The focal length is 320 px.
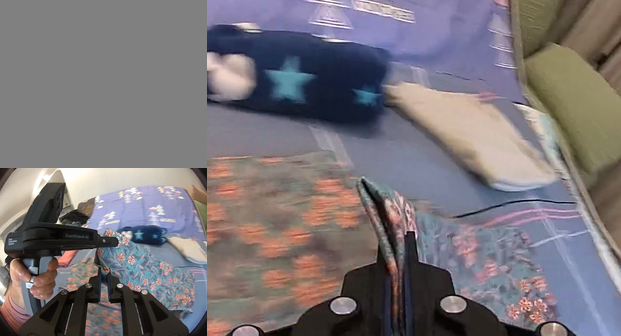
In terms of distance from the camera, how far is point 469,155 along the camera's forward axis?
1.425ft

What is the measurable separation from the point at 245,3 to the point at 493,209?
23.07 inches

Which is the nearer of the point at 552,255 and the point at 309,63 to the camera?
the point at 309,63

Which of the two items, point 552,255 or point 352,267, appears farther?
point 552,255

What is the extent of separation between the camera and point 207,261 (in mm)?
208

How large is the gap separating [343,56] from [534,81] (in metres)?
1.026

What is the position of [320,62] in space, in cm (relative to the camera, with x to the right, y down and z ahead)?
(-11.1, -12.6, 36.0)

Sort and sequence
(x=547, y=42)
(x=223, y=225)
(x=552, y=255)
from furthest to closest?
(x=547, y=42)
(x=552, y=255)
(x=223, y=225)

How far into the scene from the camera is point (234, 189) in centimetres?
26.0

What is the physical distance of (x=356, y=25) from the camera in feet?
2.172

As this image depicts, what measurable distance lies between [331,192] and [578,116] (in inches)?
40.08

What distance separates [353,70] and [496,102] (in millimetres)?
466

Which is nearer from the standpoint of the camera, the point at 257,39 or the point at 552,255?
the point at 257,39

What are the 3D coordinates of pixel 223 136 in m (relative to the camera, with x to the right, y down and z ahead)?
(-0.204, -0.033, 0.304)

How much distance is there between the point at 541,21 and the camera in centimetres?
123.2

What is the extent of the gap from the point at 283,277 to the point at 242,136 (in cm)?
17.0

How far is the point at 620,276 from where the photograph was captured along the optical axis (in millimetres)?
615

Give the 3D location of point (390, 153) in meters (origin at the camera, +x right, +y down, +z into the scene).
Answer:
(-0.029, -0.018, 0.404)

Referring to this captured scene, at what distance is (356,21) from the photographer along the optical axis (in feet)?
2.179

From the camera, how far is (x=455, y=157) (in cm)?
45.8

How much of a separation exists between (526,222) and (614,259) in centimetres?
43.1

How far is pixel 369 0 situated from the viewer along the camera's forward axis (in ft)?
2.311

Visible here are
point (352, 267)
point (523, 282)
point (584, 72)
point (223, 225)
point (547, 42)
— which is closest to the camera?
point (223, 225)
